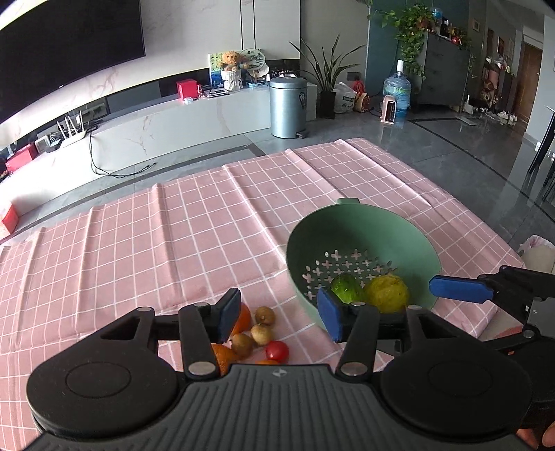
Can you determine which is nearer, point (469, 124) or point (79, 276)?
point (79, 276)

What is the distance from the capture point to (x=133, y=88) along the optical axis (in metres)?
1.377

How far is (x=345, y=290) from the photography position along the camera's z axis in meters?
0.232

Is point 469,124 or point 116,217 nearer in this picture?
point 116,217

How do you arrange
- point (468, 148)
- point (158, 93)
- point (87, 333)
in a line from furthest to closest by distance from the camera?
point (468, 148) > point (158, 93) > point (87, 333)

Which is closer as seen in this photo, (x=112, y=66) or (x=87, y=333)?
(x=87, y=333)

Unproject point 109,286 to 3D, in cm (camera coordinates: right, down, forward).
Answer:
(-26.9, 8.8, 34.1)

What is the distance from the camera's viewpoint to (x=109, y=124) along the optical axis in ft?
4.260

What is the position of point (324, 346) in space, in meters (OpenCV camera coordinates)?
(0.055, 0.137, 0.283)

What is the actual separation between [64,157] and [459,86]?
409.3 centimetres

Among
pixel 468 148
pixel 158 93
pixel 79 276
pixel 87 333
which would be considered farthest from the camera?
pixel 468 148

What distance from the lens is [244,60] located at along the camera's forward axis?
1.539 m

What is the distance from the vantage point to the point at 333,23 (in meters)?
1.625

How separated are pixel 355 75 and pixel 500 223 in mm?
1825

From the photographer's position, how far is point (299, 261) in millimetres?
333

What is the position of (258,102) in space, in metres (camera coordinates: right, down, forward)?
(-0.134, -0.883, 1.615)

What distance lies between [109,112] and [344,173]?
1705 millimetres

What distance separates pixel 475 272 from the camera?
1.142ft

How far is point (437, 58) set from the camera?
1.894 metres

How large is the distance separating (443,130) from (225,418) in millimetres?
2739

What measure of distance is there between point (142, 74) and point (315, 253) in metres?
1.728

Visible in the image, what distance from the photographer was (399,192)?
20.11 inches

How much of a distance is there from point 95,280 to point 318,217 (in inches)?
14.69
